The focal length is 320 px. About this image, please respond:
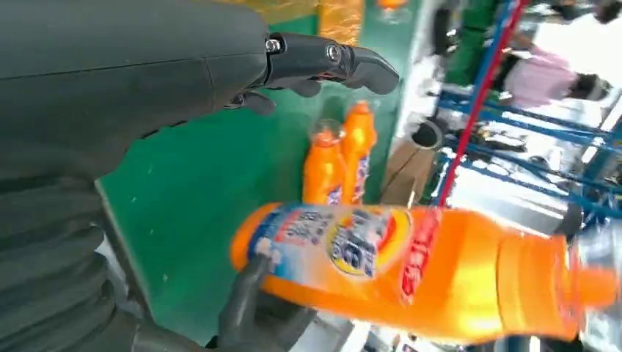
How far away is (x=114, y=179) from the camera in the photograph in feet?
0.905

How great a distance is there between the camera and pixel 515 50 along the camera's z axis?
6.864ft

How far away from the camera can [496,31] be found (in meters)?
1.943

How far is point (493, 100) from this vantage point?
2350 mm

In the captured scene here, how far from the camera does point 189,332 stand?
0.459 m

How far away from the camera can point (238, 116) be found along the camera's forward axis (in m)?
0.375

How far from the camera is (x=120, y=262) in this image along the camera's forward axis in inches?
12.34
